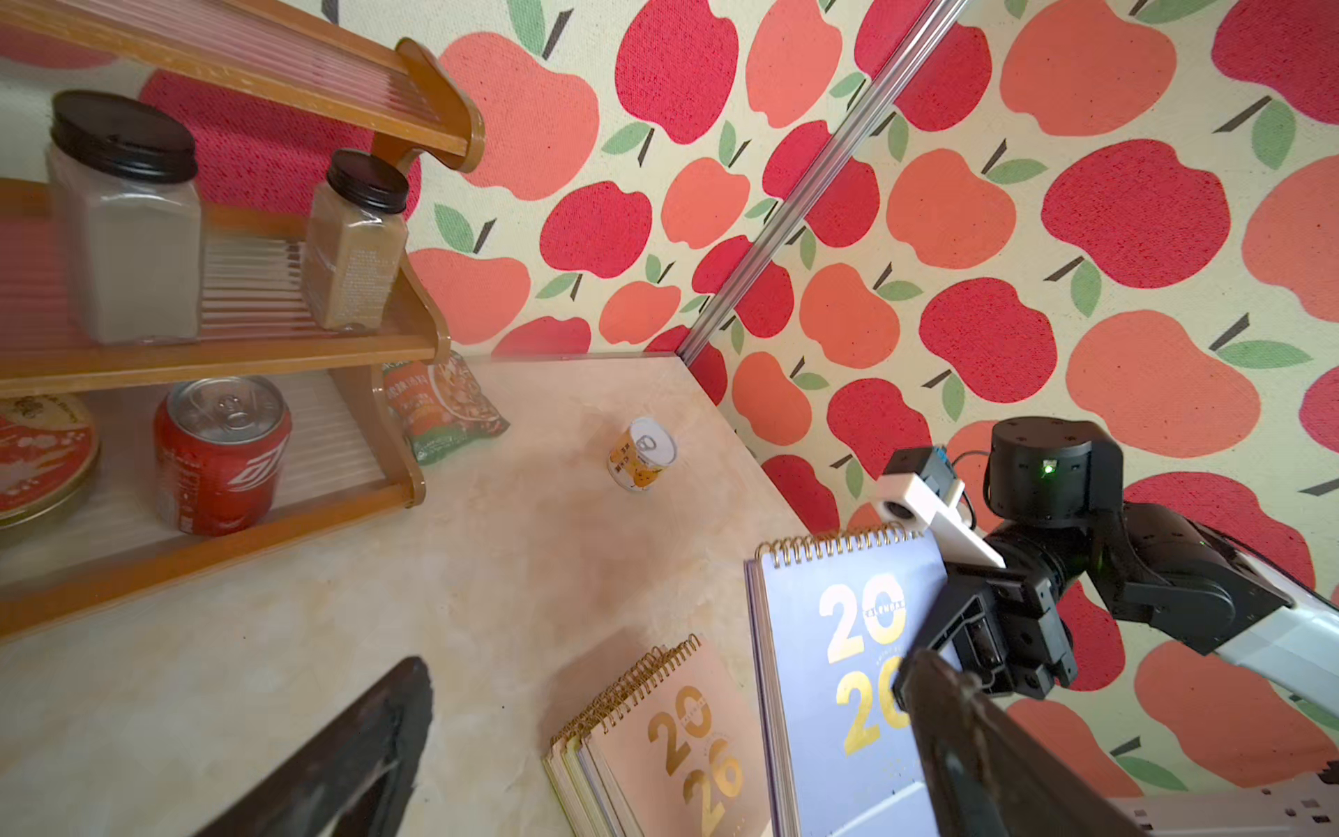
Of the two, the small yellow can at pixel [642, 453] and the raised lilac calendar at pixel [841, 675], which is closest to the camera?
The raised lilac calendar
Determine the physical width of the small yellow can at pixel [642, 453]. [meters]
0.091 m
